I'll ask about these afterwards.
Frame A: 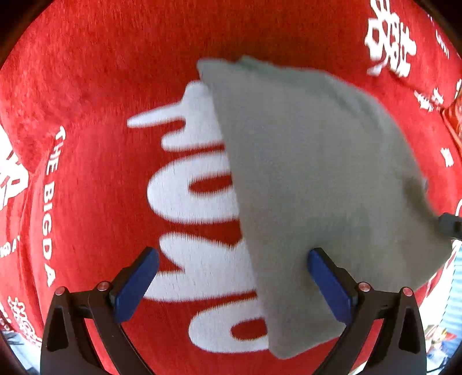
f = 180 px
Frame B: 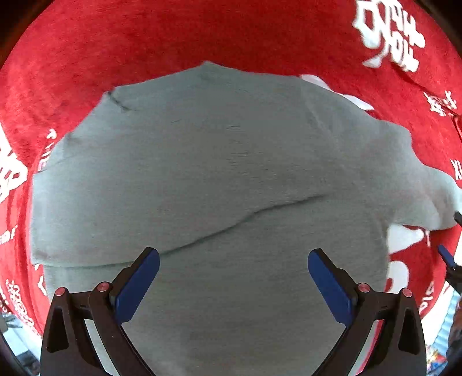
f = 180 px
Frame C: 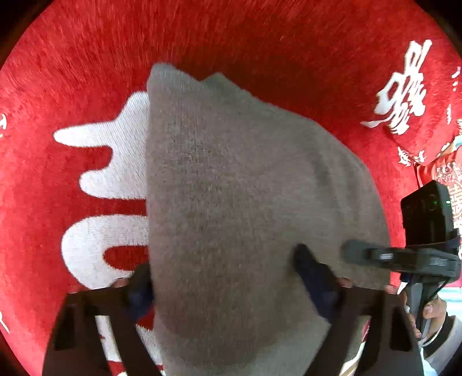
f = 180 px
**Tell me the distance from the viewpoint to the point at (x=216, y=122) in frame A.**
17.7 cm.

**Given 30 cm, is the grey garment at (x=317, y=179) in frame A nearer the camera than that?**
Yes.

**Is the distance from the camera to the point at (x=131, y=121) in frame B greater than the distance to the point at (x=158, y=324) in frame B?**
Yes.

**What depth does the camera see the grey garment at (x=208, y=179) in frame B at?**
14.8 cm.

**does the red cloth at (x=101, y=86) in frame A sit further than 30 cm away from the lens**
No.

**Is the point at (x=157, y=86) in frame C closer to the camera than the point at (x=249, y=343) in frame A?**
Yes.

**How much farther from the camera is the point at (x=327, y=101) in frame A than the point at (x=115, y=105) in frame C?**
3.1 cm.

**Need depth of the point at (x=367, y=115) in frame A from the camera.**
15.4 cm.

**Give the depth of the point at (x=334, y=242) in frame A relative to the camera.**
12.3 cm.

